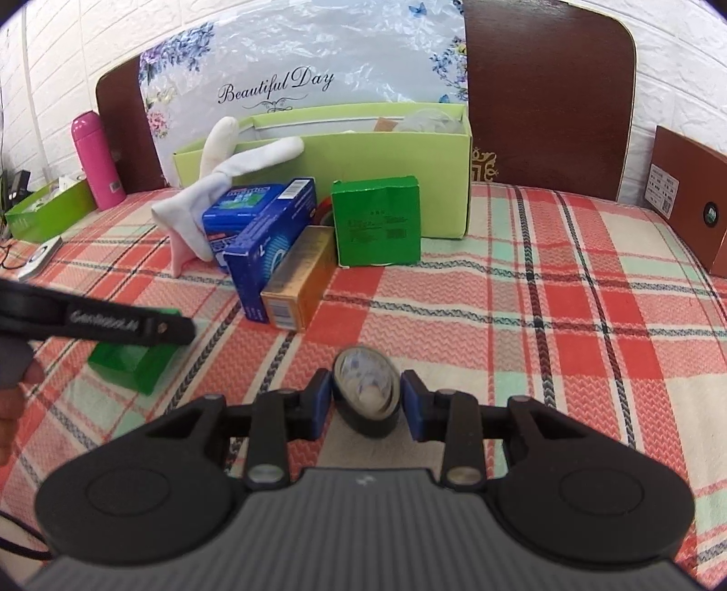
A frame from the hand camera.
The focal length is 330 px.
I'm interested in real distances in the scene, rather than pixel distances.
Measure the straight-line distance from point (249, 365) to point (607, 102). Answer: about 44.5 cm
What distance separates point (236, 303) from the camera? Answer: about 23.1 cm
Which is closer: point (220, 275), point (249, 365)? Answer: point (249, 365)
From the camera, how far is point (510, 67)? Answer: about 28.4 cm
